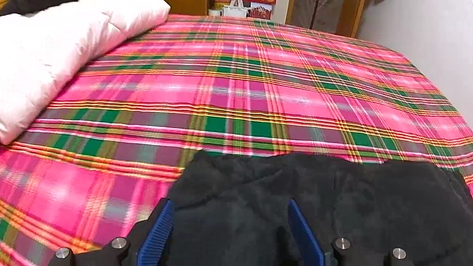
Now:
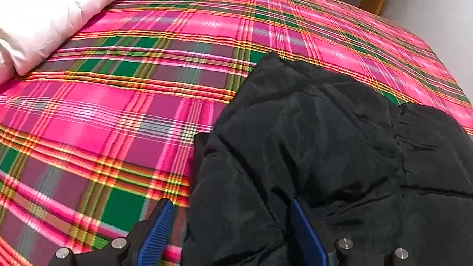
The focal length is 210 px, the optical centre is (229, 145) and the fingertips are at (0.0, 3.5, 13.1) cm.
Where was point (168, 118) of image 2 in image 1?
[126, 201]
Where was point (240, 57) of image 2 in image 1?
[195, 127]
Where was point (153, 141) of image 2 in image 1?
[114, 224]
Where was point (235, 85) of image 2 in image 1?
[186, 162]
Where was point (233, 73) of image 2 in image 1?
[186, 147]
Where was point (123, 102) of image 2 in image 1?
[88, 185]
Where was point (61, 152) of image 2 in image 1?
[43, 229]
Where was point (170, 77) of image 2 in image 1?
[129, 156]
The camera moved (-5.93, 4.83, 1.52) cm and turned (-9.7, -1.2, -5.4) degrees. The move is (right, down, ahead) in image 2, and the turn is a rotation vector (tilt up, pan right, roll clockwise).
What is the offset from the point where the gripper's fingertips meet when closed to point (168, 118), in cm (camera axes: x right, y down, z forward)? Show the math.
Same point in image 1: (126, 201)
Lens distortion: too large to triangulate
Estimated depth ≈ 22.9 cm
Right of the camera ≈ -6.9 cm
Down from the camera ≈ -3.1 cm
Offset = (right, down, depth) - fingertips = (-6.9, -3.1, 22.9) - (0.0, 3.5, 13.1) = (-6.9, -6.6, 9.8) cm
If I closed now, would that point be between the fingertips? no
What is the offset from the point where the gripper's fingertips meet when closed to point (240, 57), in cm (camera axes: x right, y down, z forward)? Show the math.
Same point in image 1: (195, 127)
Lens distortion: small
Corrected for the turn = (195, 127) rotated by (9.7, 1.2, 5.4) degrees = (202, 87)
Shift in x = 202 - 240 = -38 px
Pixels from centre = 202 - 229 = -27 px
Depth = (focal length × move right - pixels from centre × move ahead) / shift = (210 × (-5.93) - (-27) × 1.52) / (-38) = (-1245.3 - (-41.04)) / (-38) = -1204.26 / (-38) = 31.7 cm
Right of the camera ≈ 1.8 cm
Down from the camera ≈ -14.3 cm
Offset = (right, down, depth) - fingertips = (1.8, -14.3, 31.7) - (0.0, 3.5, 13.1) = (1.8, -17.8, 18.6) cm
If I closed now, would that point be between the fingertips? no
